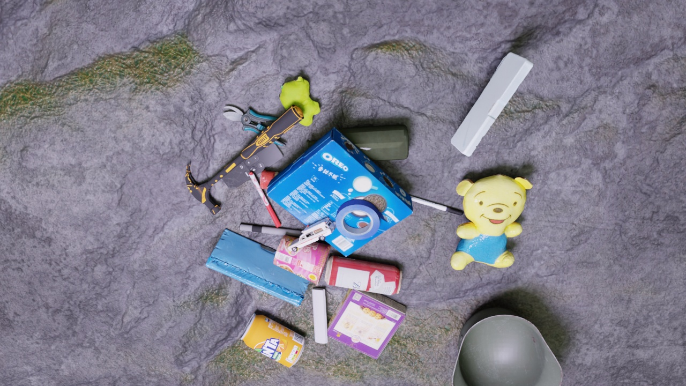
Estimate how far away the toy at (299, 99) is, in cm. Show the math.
Opposite edges: (287, 81), (309, 125)
True size across the view ~ 10.1 cm
Apparent size = sqrt((309 - 287)**2 + (125 - 81)**2) = 49 px
Focal length ~ 490 px
Distance = focal length * true size / apparent size = 490 * 10.1 / 49 = 101.0 cm
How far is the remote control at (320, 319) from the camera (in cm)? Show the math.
Opposite edges: (318, 287), (321, 343)
True size across the view ~ 13.4 cm
Apparent size = sqrt((321 - 318)**2 + (343 - 287)**2) = 56 px
Distance = focal length * true size / apparent size = 490 * 13.4 / 56 = 117.2 cm
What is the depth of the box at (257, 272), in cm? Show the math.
Opposite edges: (214, 247), (307, 287)
True size across the view ~ 23.2 cm
Apparent size = sqrt((307 - 214)**2 + (287 - 247)**2) = 101 px
Distance = focal length * true size / apparent size = 490 * 23.2 / 101 = 112.6 cm
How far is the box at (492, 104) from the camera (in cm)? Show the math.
Opposite edges: (522, 57), (457, 149)
True size across the view ~ 21.4 cm
Apparent size = sqrt((522 - 457)**2 + (149 - 57)**2) = 113 px
Distance = focal length * true size / apparent size = 490 * 21.4 / 113 = 92.8 cm
